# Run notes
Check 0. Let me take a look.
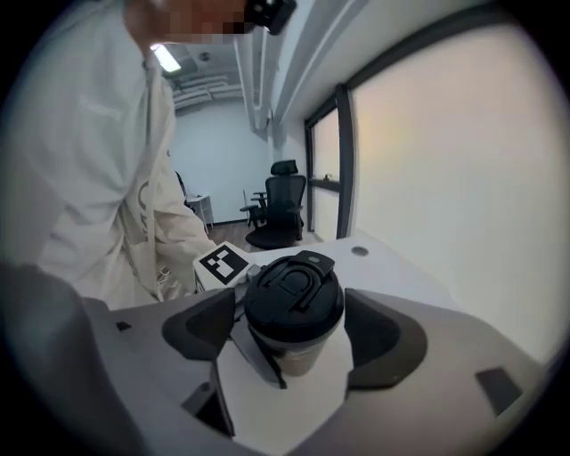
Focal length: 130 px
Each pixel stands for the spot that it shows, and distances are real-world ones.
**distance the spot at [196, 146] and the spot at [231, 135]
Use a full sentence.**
The spot at [231, 135] lies at a distance from the spot at [196, 146] of about 0.83 m.

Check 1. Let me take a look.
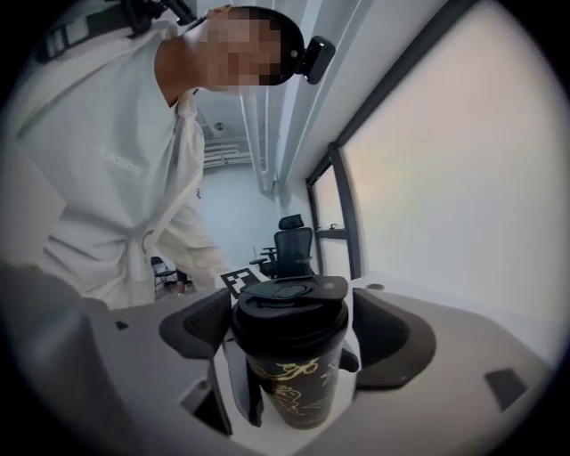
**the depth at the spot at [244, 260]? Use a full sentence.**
Relative to the camera, the spot at [244, 260] sits at a depth of 3.09 m.

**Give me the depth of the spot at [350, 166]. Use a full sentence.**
The spot at [350, 166] appears at a camera distance of 1.18 m.

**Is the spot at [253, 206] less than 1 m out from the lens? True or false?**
false

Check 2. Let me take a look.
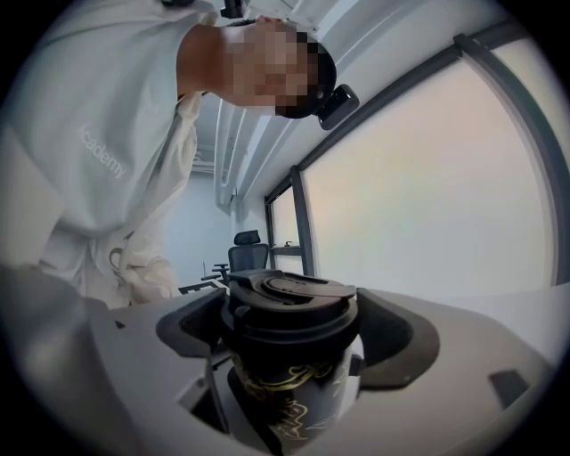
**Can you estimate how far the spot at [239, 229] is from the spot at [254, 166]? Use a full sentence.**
The vector from the spot at [254, 166] to the spot at [239, 229] has a length of 1.44 m.

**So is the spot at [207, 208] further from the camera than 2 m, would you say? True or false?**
true

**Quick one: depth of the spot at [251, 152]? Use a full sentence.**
The estimated depth of the spot at [251, 152] from the camera is 1.57 m.

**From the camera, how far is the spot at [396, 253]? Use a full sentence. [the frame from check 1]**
Seen from the camera, the spot at [396, 253] lies at a depth of 0.78 m.

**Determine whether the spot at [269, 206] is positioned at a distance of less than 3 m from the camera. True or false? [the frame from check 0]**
true

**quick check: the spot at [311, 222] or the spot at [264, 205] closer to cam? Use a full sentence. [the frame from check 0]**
Comparing the spot at [311, 222] with the spot at [264, 205], the nearer to the camera is the spot at [264, 205].

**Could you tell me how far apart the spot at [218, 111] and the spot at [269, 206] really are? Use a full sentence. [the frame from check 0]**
In the real scene, the spot at [218, 111] and the spot at [269, 206] are separated by 2.64 m, point to point.

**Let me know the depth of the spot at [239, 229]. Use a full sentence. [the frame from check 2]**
In camera coordinates, the spot at [239, 229] has a depth of 2.76 m.

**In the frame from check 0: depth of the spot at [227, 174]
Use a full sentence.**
The camera's distance to the spot at [227, 174] comes out to 2.81 m.

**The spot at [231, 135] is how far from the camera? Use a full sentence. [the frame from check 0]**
The camera sees the spot at [231, 135] at a depth of 2.53 m.

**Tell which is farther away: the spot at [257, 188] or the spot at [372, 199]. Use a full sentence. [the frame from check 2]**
For the spot at [257, 188] versus the spot at [372, 199], the deeper object is the spot at [257, 188].

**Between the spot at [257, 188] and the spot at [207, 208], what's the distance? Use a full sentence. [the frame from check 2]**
The real-world distance between the spot at [257, 188] and the spot at [207, 208] is approximately 1.68 m.

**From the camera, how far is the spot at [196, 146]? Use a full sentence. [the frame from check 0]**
Measured from the camera, the spot at [196, 146] is 2.44 m away.

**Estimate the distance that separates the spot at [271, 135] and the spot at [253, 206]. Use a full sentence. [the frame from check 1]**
The straight-line distance between the spot at [271, 135] and the spot at [253, 206] is 2.08 m.

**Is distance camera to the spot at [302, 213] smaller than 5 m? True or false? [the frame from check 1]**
true

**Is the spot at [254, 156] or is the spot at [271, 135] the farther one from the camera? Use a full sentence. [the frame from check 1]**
Of the spot at [254, 156] and the spot at [271, 135], the more distant from the viewpoint is the spot at [254, 156].

